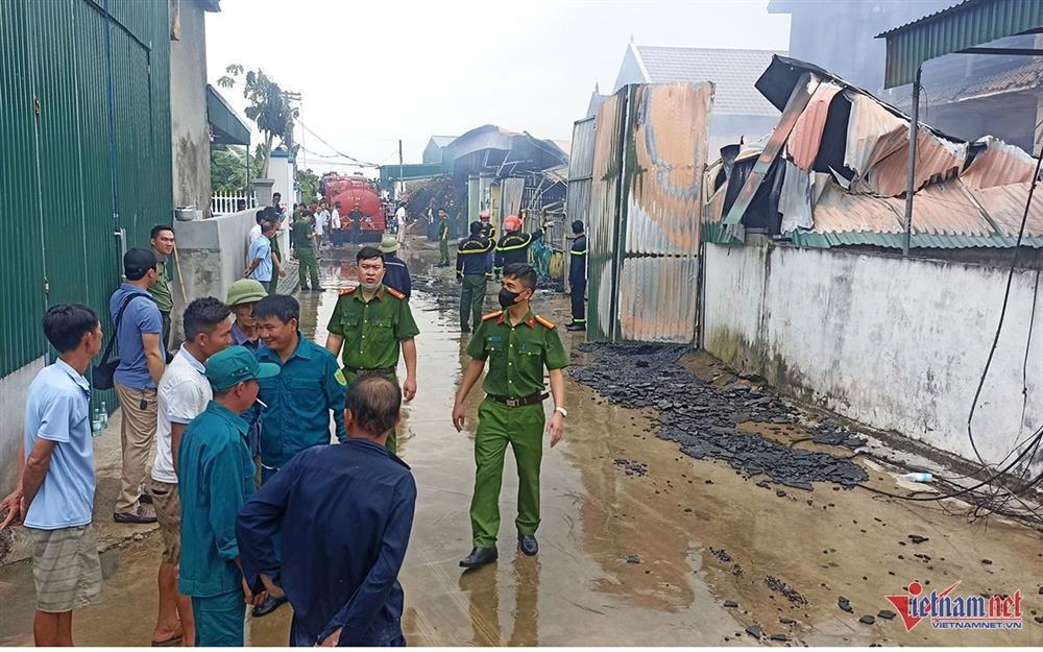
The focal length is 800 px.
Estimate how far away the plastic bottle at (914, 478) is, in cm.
624.6
